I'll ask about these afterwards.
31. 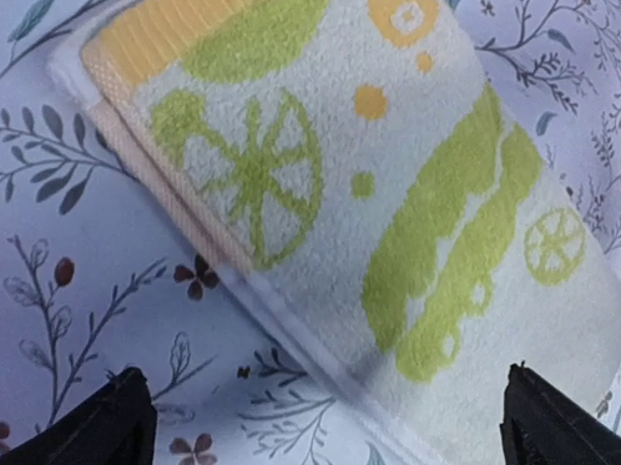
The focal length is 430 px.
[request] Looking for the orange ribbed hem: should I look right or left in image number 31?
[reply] left
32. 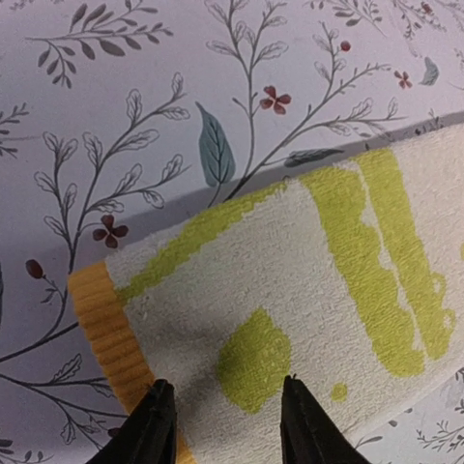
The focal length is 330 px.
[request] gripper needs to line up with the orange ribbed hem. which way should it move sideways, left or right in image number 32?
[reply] left
